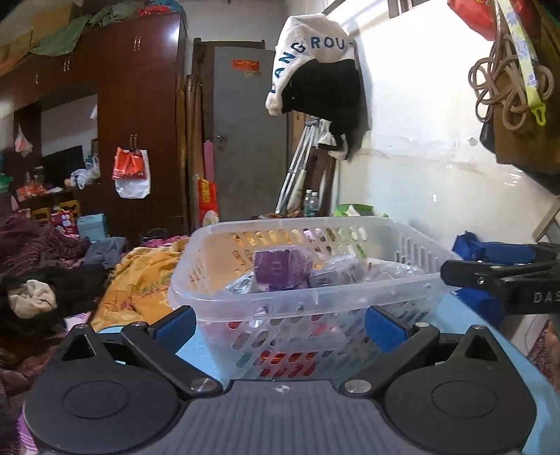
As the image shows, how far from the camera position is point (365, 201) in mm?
1319

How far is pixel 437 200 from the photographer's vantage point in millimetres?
809

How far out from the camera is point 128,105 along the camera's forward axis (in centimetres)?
175.3

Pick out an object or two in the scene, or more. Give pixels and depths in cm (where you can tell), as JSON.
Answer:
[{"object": "clear plastic basket", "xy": [304, 280]}, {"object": "purple box", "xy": [276, 267], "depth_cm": 24.8}]

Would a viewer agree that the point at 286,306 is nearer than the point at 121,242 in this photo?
Yes

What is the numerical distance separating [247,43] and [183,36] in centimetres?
69.5

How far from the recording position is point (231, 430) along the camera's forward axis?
46 mm

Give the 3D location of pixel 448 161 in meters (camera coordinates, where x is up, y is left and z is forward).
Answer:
(0.298, -0.576, 0.725)

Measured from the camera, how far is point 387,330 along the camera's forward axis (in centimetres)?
11.4

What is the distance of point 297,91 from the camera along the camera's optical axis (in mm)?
1093

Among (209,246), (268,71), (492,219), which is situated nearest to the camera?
(209,246)

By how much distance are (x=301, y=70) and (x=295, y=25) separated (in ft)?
0.931

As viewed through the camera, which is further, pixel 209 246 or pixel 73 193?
pixel 73 193

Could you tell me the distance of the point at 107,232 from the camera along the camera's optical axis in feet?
6.773

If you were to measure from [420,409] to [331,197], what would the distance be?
1.673 meters

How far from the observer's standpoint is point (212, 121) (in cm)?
230.1

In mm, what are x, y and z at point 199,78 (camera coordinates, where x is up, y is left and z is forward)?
(1766, 843, 2204)

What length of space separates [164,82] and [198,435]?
2.479 meters
